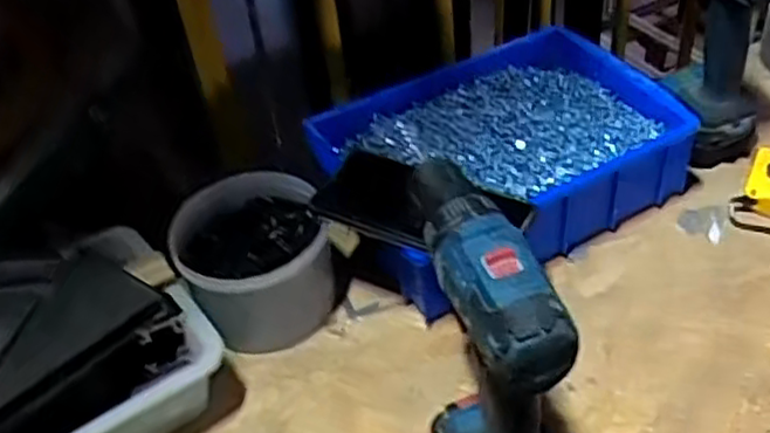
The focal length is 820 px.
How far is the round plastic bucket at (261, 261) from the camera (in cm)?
64.9
